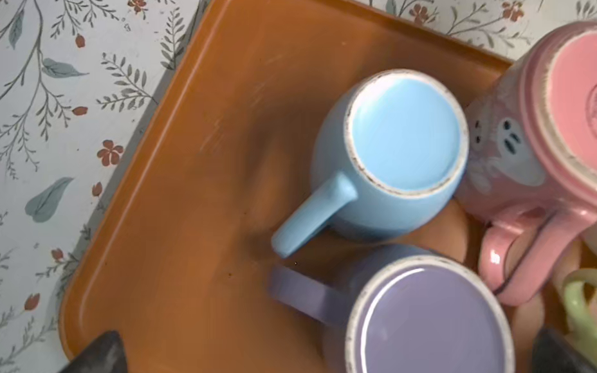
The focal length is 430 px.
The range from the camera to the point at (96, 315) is 284 mm.
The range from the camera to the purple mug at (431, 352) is 200 mm.
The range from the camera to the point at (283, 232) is 237 mm.
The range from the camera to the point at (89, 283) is 285 mm.
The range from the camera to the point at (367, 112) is 195 mm.
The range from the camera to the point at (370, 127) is 195 mm.
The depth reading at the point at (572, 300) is 265 mm.
